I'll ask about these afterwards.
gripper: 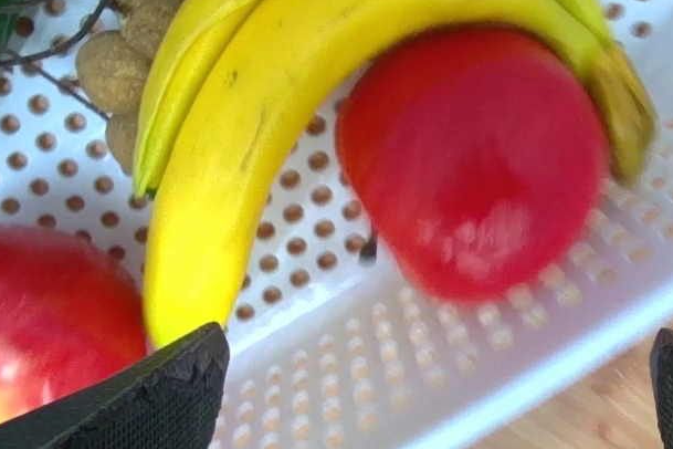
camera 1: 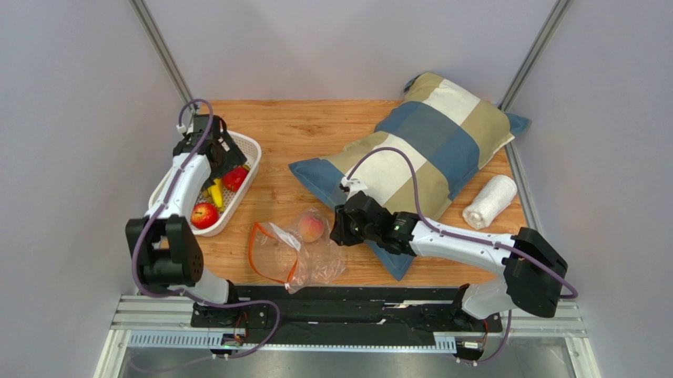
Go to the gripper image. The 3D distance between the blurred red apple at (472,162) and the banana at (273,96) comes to 5.3 cm.
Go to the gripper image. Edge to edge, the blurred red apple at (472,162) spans 7.0 cm.
